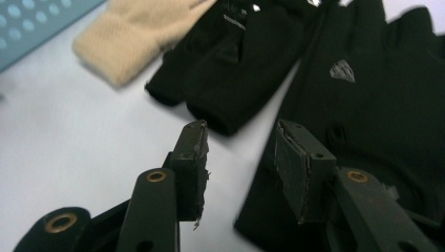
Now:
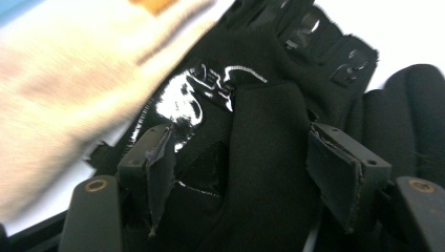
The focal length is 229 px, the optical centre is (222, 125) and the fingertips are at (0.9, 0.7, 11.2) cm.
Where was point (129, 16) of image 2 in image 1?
out of view
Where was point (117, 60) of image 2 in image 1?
[178, 4]
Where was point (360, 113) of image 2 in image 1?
[323, 16]
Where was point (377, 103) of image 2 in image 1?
[335, 11]
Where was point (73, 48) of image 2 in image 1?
out of view
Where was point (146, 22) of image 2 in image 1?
out of view
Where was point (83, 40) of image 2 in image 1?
out of view
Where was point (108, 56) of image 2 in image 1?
[173, 2]
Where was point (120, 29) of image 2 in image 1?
out of view
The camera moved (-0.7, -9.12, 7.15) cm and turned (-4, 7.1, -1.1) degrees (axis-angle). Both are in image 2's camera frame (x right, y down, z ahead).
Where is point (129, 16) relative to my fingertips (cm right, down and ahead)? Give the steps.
In image 1: out of view, so can't triangulate
Depth ≈ 13.4 cm
Right of the camera = (x - centre x) · depth / focal length = (129 - 222) · 13.4 / 229 = -5.4 cm
Down from the camera = (y - centre y) · depth / focal length = (16 - 125) · 13.4 / 229 = -6.4 cm
Offset = (right, down, depth) - fingertips = (-5.4, -6.4, 13.4) - (0.9, 0.7, 11.2) = (-6.3, -7.1, 2.2) cm
Between the fingers? no
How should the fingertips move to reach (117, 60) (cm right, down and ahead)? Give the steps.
In image 1: (178, 4)
Lens distortion: small
With the camera's turn undone = (178, 4) rotated by (4, -7.1, 1.1) degrees = (148, -23)
Parallax in y = -23 - 60 = -83 px
Pixels from centre = -23 - 125 = -148 px
Depth = (focal length · move down - pixels from centre · move ahead) / parallax = (229 · (-9.12) - (-148) · 7.15) / (-83) = (-2088.48 - (-1058.2)) / (-83) = -1030.28 / (-83) = 12.4 cm
Right of the camera = (x - centre x) · depth / focal length = (117 - 222) · 12.4 / 229 = -5.7 cm
Down from the camera = (y - centre y) · depth / focal length = (60 - 125) · 12.4 / 229 = -3.5 cm
Offset = (right, down, depth) - fingertips = (-5.7, -3.5, 12.4) - (0.9, 0.7, 11.2) = (-6.6, -4.2, 1.2) cm
Between the fingers? no
